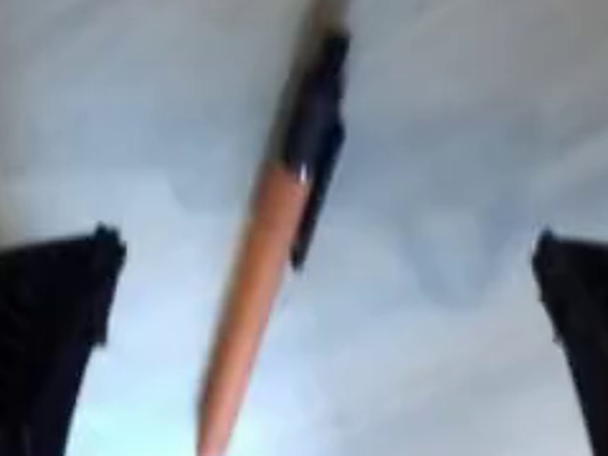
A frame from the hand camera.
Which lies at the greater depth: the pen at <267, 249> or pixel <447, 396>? pixel <447, 396>
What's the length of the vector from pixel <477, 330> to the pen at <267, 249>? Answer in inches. 2.8 inches
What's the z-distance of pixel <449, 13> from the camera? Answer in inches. 8.6 inches
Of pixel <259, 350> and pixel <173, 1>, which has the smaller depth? pixel <173, 1>
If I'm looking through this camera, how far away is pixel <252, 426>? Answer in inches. 11.4 inches
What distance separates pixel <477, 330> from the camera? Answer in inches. 10.7 inches
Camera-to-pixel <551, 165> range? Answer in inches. 9.5 inches
